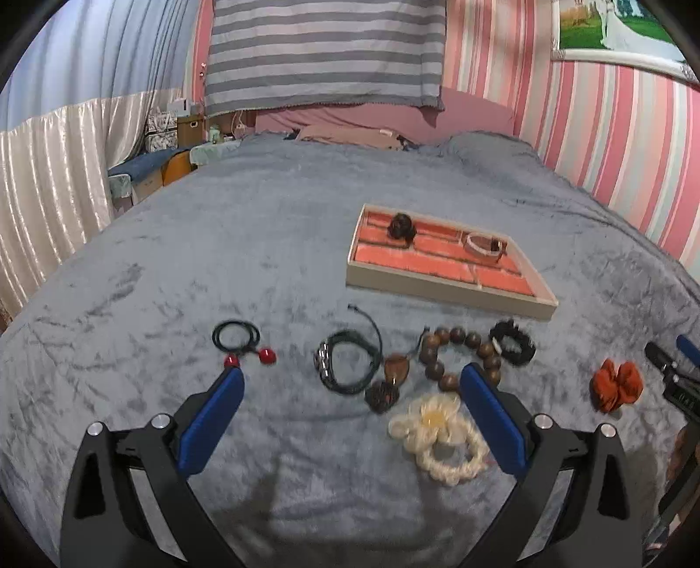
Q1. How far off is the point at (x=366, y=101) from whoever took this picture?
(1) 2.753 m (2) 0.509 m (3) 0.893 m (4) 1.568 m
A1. 4

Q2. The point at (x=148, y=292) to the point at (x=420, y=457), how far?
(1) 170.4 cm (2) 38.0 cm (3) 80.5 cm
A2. 2

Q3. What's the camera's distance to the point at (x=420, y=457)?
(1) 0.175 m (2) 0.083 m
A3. 1

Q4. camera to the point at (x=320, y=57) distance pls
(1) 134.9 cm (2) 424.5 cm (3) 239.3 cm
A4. 1

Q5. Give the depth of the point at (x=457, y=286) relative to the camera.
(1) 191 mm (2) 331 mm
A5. 2

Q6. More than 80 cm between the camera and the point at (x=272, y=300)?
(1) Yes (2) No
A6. 2

